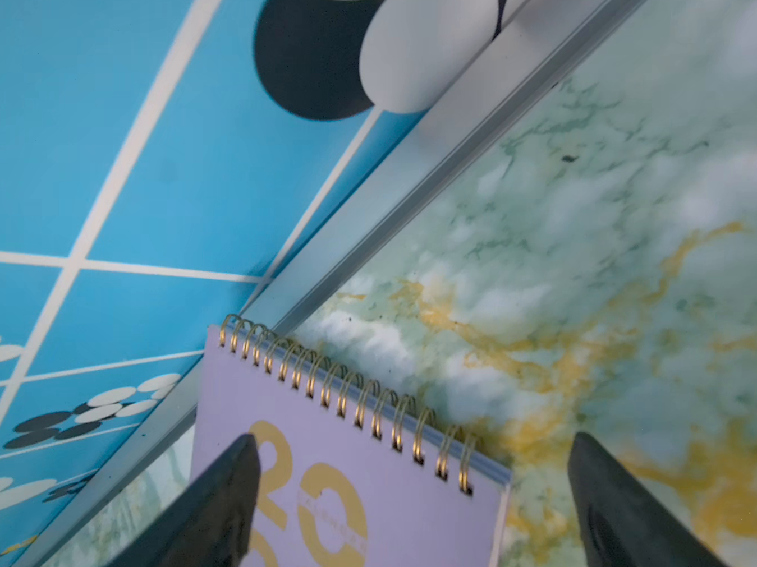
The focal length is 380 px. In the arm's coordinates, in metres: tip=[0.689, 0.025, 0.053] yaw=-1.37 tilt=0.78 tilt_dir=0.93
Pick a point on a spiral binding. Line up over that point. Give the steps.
Spiral binding: at (261, 342)
Where the gripper would land: (461, 415)
Gap right in the image ~ -0.090 m
Gap up in the image ~ 0.014 m
Image right, in the arm's axes = (cos(yaw), sin(yaw)) = (cos(-1.37), sin(-1.37)) = (0.199, -0.980)
Image up, in the arm's axes = (-sin(yaw), cos(yaw)) = (0.980, 0.199)
Move = gap right * image right + gap up * image up = -0.090 * (0.199, -0.980) + 0.014 * (0.980, 0.199) = (-0.004, 0.091) m
New position = tip + move = (0.689, 0.025) + (-0.004, 0.091) = (0.685, 0.116) m
Distance to move = sqrt((-0.004)**2 + 0.091**2) = 0.091 m
Lined up before the move (within 0.02 m)? 0.091 >= 0.02, so no
